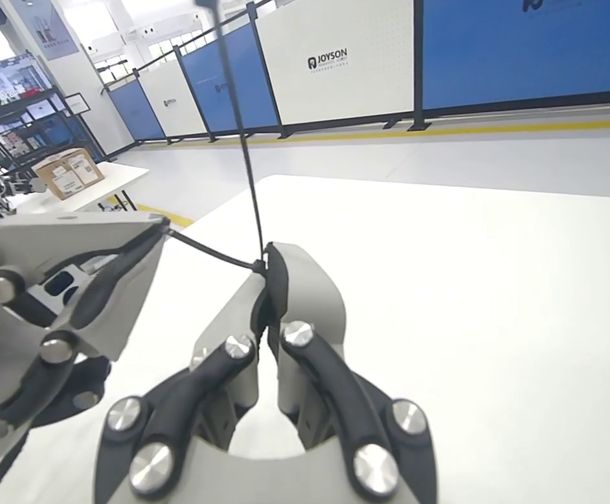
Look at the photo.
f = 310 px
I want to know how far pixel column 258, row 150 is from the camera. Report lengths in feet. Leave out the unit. 9.2
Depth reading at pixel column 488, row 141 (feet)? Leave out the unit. 6.0
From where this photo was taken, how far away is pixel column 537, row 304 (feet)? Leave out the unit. 0.8
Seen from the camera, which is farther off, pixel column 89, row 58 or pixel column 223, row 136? pixel column 89, row 58
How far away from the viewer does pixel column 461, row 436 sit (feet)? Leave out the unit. 0.6
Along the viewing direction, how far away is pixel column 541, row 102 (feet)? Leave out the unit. 6.3
